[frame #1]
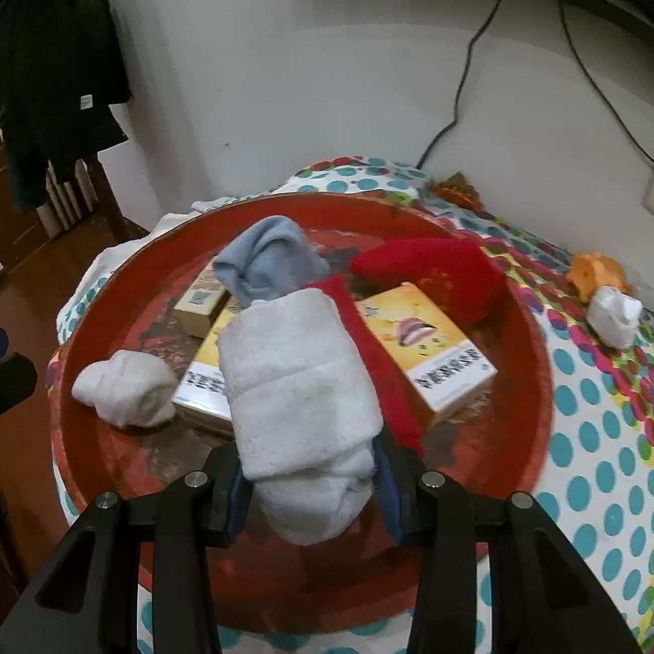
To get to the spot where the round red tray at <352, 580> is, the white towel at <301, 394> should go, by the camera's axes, 2.2 centimetres to the right, 10.0 centimetres down and 2.9 centimetres forward.
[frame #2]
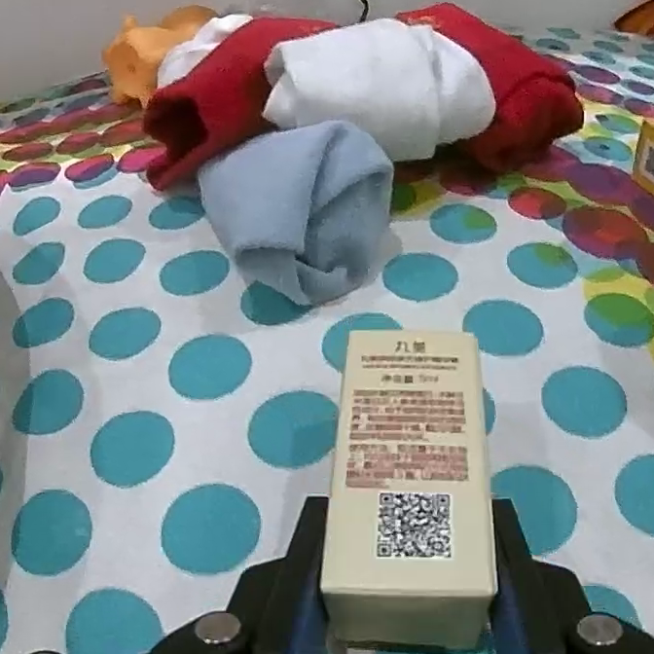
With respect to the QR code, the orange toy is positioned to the left in the frame.
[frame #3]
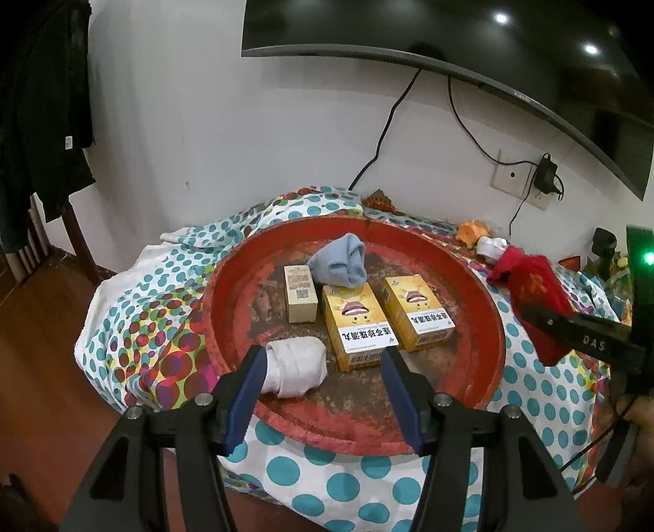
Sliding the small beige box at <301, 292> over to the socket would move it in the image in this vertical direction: up.
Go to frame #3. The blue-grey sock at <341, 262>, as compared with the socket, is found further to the left in the image.
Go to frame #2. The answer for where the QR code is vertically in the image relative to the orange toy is down.
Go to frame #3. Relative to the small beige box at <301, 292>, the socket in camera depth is farther.
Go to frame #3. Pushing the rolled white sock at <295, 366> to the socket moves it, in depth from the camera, farther
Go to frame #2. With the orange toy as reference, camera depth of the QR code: closer.
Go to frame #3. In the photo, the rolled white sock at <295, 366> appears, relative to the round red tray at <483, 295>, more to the left.
